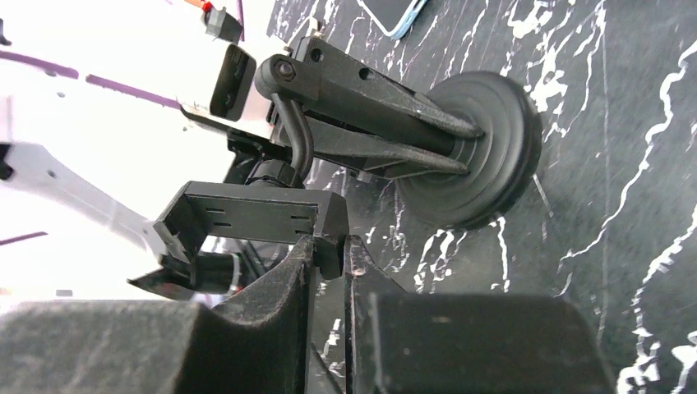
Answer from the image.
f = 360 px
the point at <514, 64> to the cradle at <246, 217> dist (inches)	7.8
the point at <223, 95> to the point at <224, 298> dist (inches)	16.2
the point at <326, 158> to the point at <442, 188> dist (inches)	3.2
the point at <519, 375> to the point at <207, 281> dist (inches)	20.7
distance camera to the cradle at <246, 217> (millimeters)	151
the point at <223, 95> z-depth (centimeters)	20.2
